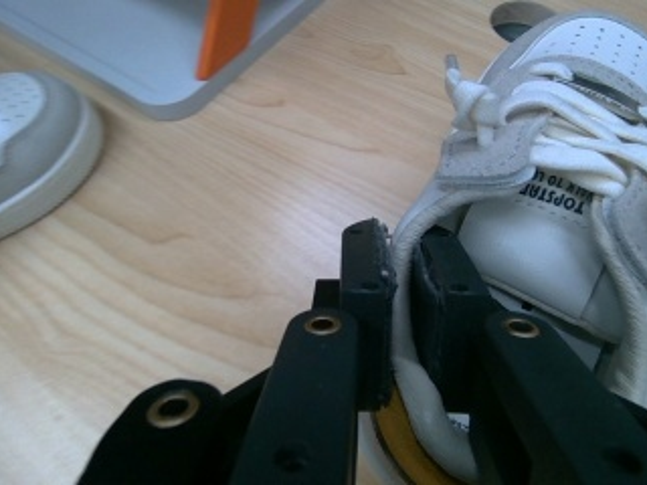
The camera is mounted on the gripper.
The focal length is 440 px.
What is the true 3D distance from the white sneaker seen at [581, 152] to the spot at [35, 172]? around 8.7 inches
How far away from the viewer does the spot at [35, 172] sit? around 8.3 inches
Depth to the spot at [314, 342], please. around 2.7 inches
